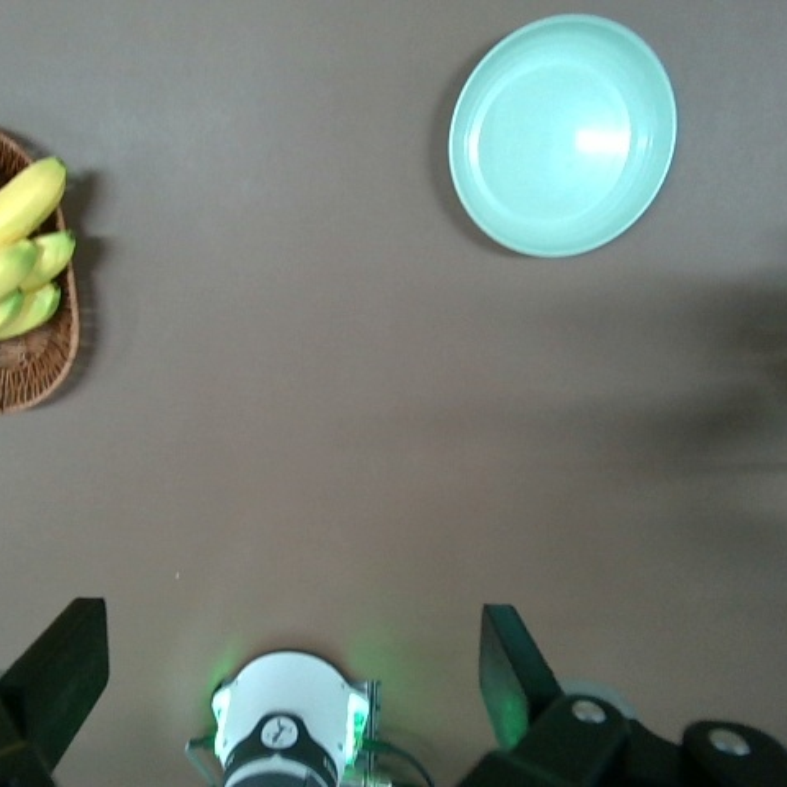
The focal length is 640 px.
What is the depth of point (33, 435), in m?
0.688
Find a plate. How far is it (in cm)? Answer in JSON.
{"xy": [564, 113], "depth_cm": 57.0}
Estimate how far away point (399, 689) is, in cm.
76.6
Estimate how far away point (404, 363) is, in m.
0.649
